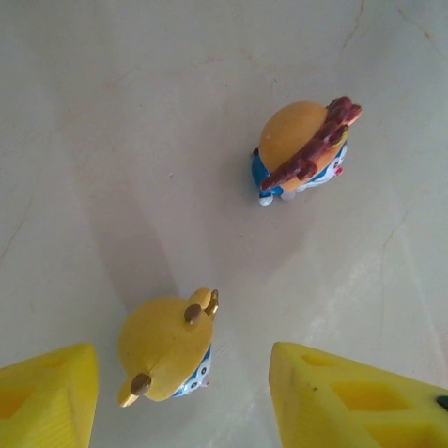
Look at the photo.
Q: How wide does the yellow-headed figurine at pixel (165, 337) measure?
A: 2.7 centimetres
